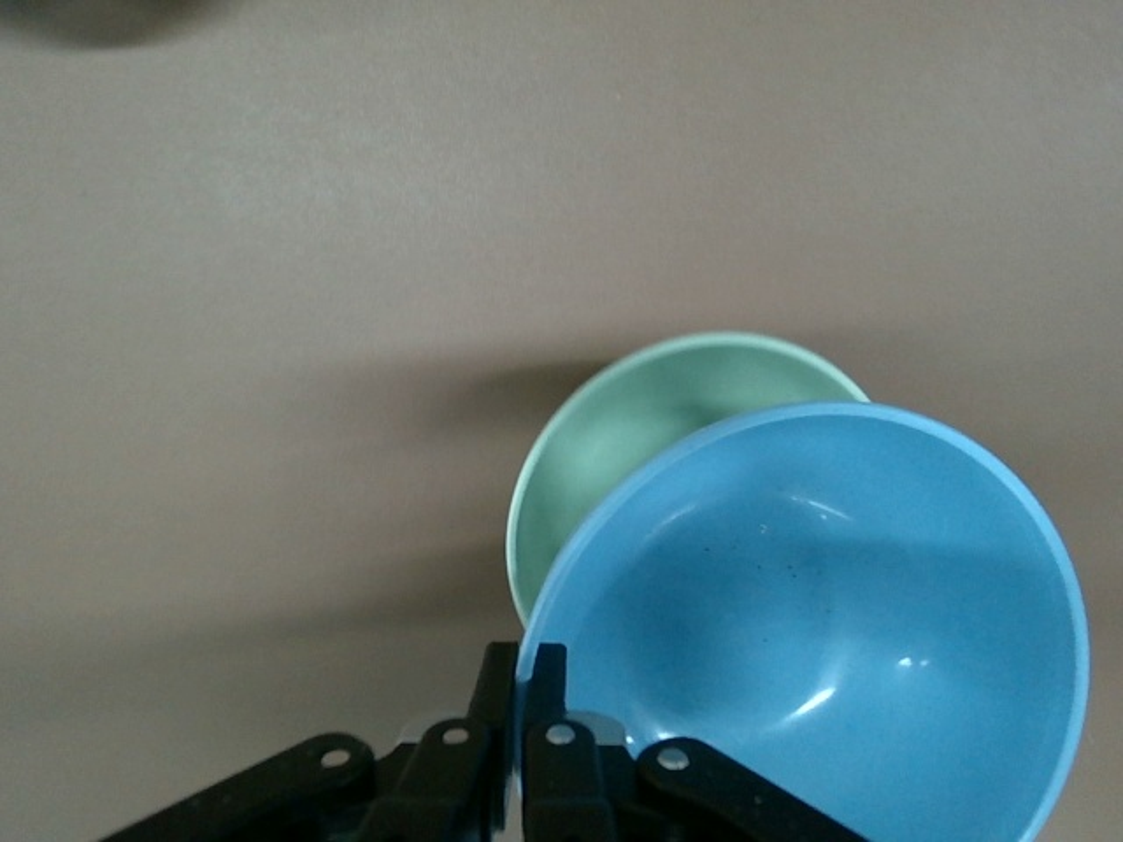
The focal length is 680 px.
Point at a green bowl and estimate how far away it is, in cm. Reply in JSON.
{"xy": [650, 423], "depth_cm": 25.0}
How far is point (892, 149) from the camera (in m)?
0.253
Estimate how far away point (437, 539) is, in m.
0.266
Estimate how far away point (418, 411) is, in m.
0.254
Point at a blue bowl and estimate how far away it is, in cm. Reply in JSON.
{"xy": [825, 614], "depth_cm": 18.2}
